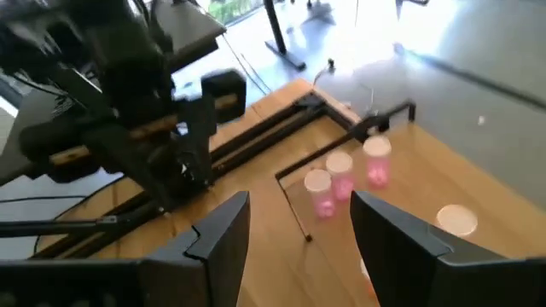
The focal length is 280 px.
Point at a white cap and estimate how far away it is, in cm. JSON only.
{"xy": [376, 147], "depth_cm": 28.2}
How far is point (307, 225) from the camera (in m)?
0.31
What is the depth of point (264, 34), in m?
2.93
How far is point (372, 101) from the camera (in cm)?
183.8
